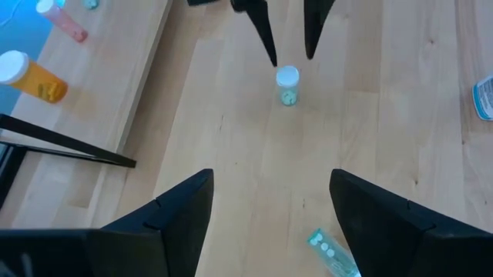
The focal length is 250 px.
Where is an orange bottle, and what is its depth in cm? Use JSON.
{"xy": [25, 75], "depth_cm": 31.1}
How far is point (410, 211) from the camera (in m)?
0.07
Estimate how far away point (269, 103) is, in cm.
35.5
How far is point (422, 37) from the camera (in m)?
0.35
